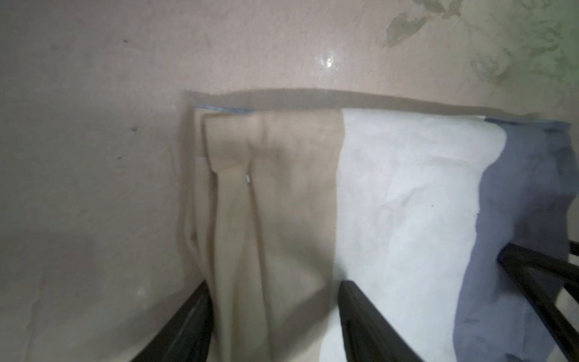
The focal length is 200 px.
- Depth estimate for point (460,311), please. A rough figure will do. Don't use digits.
- Thirteen centimetres
- what is distance of point (112,191) to the camera
A rough figure will do. Don't use digits.
- Eight centimetres
- I want to know how far point (210,350) is from point (460,311). A rough figure will do. Don't use digits.
- Fifteen centimetres
- Hey, which is nearer the camera, point (146,176) or point (336,85)?
- Point (146,176)
- Distance between point (146,176) and point (117,257) please
A rough figure will do. Don't use digits.
- Three centimetres
- Estimate depth: point (361,166). A rough figure will do. Don't use digits.
- Nine centimetres
